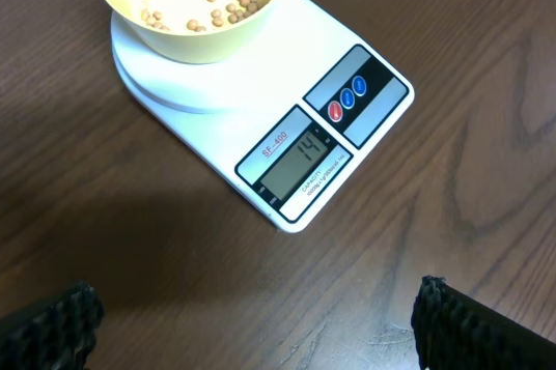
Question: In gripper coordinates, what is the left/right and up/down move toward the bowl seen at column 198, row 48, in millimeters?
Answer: left by 37 millimeters; up by 56 millimeters

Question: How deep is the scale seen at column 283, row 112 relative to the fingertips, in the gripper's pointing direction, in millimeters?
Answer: 166 millimeters

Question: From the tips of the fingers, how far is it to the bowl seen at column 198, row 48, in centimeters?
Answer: 16.7 centimeters

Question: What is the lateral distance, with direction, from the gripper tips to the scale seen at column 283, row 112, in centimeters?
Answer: right by 1.7 centimeters

